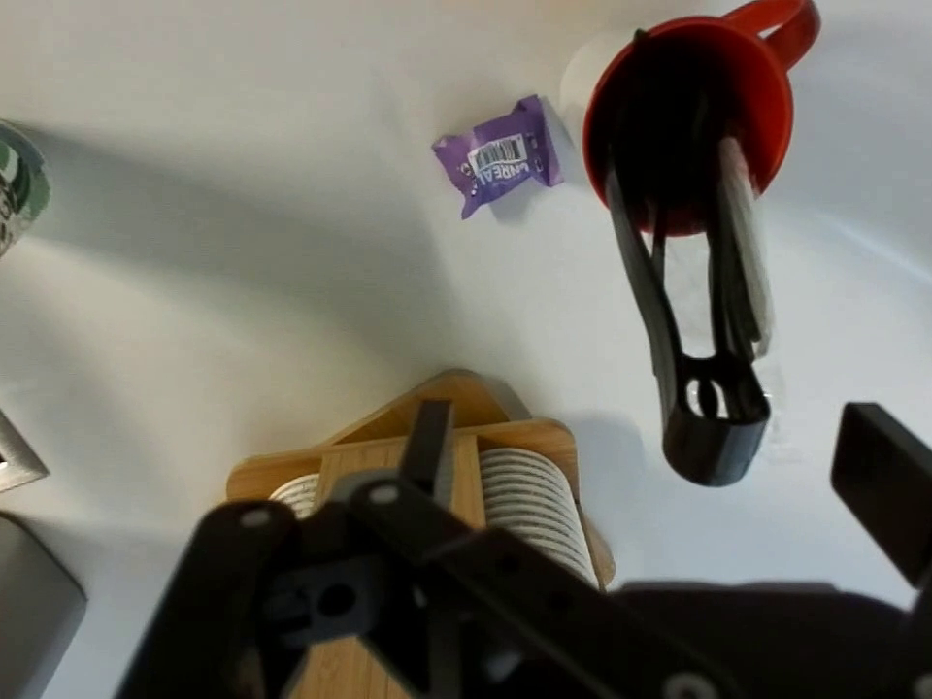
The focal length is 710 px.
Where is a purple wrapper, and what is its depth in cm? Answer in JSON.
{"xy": [501, 153], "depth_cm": 37.5}
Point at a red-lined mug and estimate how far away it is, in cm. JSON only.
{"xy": [756, 56], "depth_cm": 28.5}
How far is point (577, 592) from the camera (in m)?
0.09
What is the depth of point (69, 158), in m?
0.38
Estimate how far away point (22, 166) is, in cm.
34.8
